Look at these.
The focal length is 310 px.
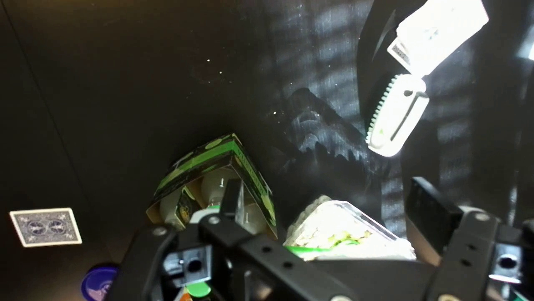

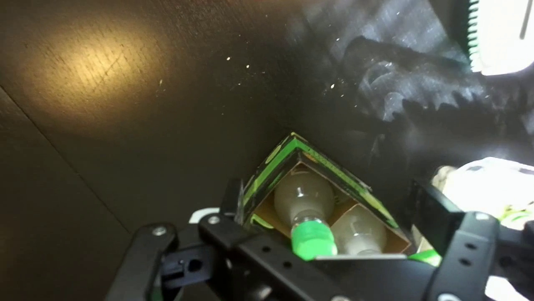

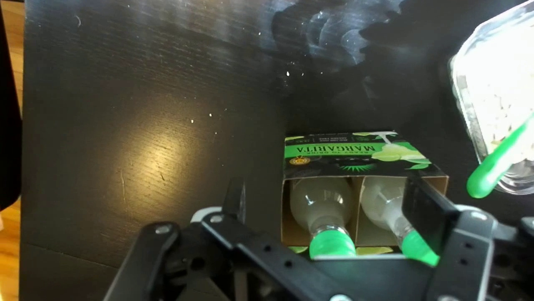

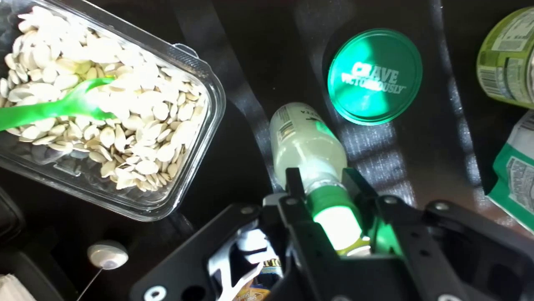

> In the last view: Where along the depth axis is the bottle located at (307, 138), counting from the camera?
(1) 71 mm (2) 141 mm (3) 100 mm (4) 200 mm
(4) 200 mm
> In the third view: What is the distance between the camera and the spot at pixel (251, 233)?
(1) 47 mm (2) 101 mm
(2) 101 mm
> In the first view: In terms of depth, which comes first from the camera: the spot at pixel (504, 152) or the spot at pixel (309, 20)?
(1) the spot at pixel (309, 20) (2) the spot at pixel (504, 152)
(1) the spot at pixel (309, 20)
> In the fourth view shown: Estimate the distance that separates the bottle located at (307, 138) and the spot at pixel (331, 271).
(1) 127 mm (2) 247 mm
(1) 127 mm
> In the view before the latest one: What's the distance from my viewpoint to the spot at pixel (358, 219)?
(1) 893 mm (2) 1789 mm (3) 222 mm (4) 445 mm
(3) 222 mm
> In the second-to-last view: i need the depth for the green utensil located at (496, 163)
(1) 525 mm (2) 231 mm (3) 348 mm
(2) 231 mm
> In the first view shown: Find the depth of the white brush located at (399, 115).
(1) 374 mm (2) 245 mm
(1) 374 mm
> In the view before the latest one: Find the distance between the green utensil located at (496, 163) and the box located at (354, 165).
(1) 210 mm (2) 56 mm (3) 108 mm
(3) 108 mm
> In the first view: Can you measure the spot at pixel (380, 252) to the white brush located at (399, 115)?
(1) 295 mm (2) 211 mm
(2) 211 mm
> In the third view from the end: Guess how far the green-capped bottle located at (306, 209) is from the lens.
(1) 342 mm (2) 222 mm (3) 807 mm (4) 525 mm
(2) 222 mm
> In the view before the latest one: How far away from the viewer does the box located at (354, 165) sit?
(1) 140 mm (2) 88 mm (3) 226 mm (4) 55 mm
(3) 226 mm
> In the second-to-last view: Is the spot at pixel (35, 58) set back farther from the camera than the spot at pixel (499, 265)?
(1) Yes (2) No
(1) Yes
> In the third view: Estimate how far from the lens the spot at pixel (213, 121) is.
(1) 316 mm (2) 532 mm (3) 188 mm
(1) 316 mm
